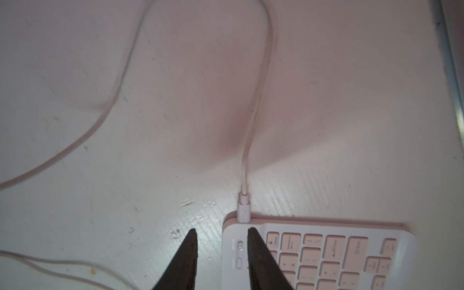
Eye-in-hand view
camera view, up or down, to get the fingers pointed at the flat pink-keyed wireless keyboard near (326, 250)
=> down
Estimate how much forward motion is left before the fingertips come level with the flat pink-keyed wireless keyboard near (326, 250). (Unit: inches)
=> around 0.8 inches
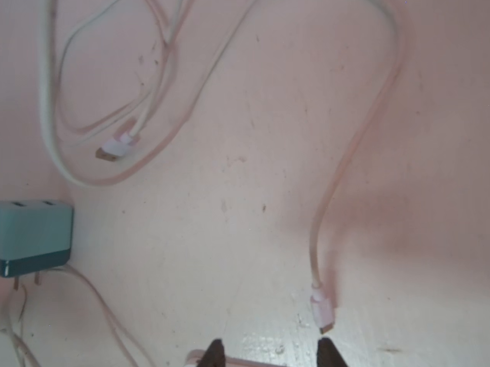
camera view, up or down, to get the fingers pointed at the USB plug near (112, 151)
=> up
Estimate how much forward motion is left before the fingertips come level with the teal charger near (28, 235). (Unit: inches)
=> around 3.4 inches
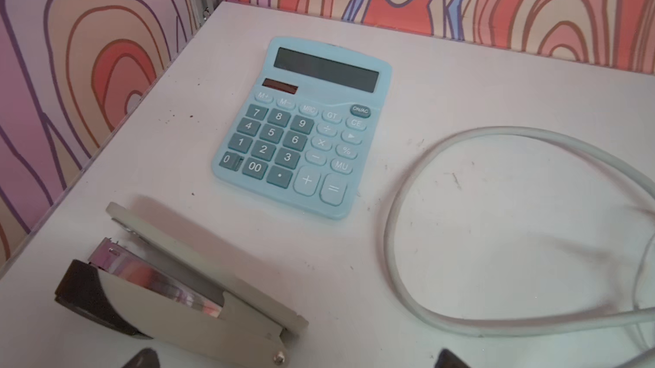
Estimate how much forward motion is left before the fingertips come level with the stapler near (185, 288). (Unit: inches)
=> around 2.7 inches
